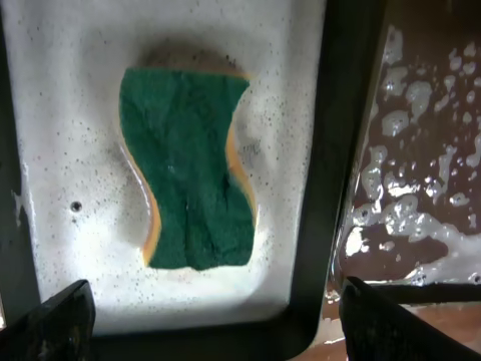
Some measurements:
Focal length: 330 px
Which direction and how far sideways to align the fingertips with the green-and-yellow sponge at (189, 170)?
Left by 1.7 centimetres.
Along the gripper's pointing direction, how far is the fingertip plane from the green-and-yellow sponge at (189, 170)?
9.1 centimetres.
